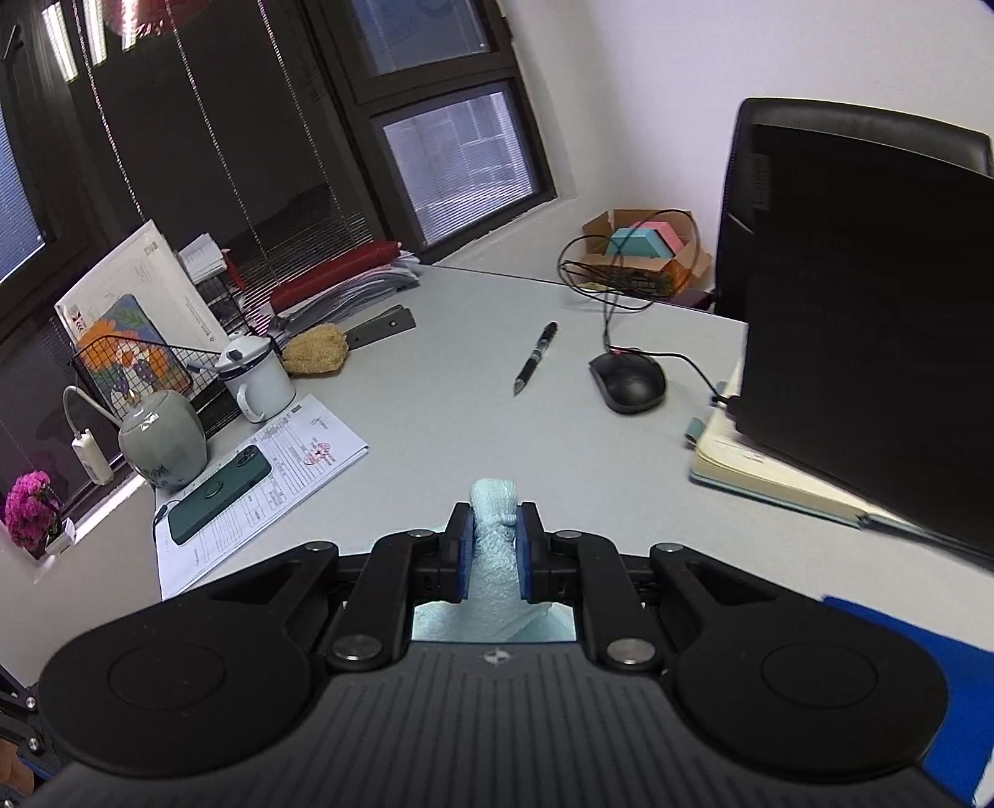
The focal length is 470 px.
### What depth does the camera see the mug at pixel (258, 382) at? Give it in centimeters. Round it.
60 cm.

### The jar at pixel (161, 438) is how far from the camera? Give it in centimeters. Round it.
50 cm.

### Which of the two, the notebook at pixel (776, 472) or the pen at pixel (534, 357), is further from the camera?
The pen.

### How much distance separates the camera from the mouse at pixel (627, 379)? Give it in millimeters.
422 mm.

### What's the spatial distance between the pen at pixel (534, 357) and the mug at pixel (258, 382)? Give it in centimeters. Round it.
39 cm.

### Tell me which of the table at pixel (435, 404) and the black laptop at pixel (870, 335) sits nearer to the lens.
The black laptop.

